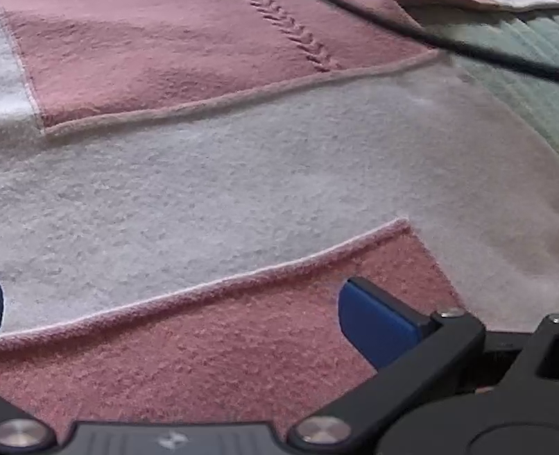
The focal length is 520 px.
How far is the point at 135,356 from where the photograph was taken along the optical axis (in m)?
0.17

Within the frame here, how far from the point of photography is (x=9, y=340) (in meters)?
0.16

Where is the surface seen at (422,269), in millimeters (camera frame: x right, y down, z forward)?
(65, 20, 227)

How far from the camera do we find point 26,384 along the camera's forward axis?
15.2 cm

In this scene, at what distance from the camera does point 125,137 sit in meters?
0.23

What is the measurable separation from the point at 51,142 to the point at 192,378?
0.419 feet

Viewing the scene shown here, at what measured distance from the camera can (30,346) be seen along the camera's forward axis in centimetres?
16.1

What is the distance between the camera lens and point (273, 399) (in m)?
0.17

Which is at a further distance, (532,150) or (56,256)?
(532,150)

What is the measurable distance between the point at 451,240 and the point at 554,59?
0.33 metres

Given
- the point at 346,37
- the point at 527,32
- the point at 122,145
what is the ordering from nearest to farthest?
the point at 122,145 < the point at 346,37 < the point at 527,32

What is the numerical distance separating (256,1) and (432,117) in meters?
0.15

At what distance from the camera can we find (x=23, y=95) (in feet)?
0.78

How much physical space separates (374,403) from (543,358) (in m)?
0.04

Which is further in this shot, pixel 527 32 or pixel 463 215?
pixel 527 32

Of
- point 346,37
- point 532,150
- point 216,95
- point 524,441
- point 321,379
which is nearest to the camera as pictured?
point 524,441

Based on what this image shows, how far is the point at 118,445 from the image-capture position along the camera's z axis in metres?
0.06

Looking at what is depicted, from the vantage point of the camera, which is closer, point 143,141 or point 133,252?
point 133,252

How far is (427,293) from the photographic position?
0.721ft

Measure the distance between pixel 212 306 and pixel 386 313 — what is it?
0.08 meters

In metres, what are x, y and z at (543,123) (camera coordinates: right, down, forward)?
(0.204, -0.069, 0.352)

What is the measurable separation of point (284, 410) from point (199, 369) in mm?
33

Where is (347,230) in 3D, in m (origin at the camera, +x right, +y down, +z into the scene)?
(0.031, 0.002, 0.232)
